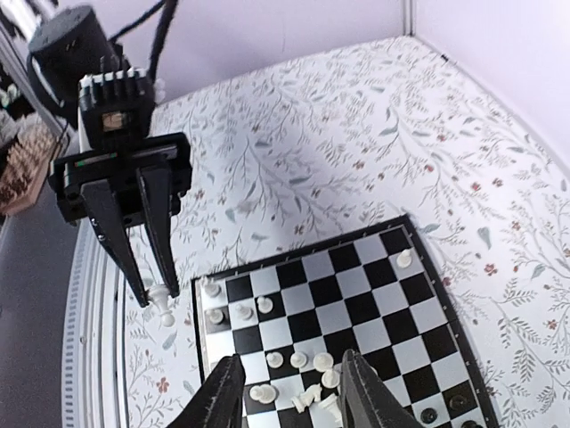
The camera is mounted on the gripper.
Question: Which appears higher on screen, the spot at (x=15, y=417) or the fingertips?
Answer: the fingertips

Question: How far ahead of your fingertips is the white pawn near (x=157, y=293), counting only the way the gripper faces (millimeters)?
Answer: 63 millimeters

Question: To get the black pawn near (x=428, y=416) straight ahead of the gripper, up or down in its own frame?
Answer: down

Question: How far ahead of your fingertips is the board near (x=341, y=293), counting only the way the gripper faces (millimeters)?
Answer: 184 millimeters

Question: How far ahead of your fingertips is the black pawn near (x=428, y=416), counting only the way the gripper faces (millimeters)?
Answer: 52 millimeters

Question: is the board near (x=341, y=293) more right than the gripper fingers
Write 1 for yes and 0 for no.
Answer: 1

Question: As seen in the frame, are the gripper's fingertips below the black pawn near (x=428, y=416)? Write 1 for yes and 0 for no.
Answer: 0

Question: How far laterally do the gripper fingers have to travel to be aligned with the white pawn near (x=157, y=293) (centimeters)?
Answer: left 8 centimeters

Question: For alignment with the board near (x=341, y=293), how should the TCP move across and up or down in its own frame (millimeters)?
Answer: right 58 millimeters, then down 125 millimeters

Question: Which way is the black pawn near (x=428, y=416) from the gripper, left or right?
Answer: right

